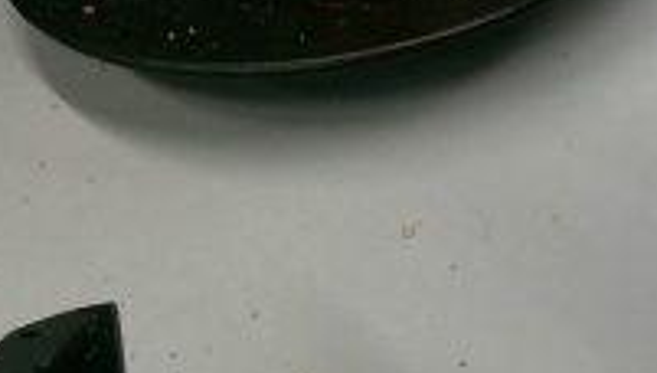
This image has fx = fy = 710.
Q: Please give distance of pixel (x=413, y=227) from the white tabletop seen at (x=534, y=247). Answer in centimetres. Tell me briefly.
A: Best guess: 2.6 cm.
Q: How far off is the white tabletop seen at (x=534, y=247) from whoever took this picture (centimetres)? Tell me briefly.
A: It's roughly 14.4 cm from the lens.
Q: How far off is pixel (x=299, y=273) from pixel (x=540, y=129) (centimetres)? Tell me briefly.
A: They're about 6.6 cm apart.
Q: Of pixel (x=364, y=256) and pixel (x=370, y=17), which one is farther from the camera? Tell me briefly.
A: It would be pixel (x=370, y=17).
